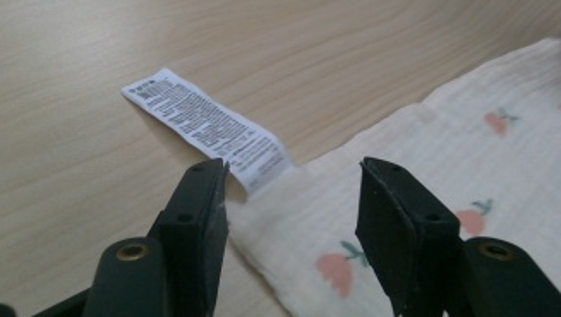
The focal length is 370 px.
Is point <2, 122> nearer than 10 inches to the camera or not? Yes.
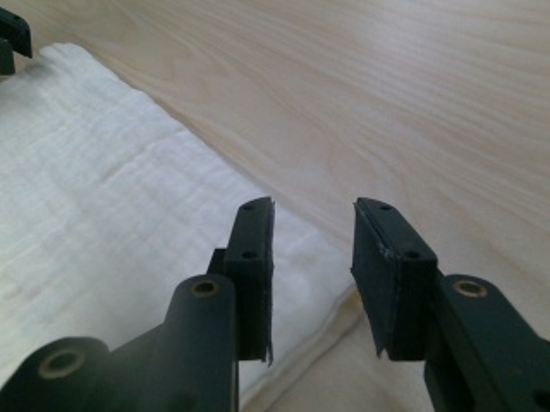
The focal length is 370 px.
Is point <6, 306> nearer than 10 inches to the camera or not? Yes.
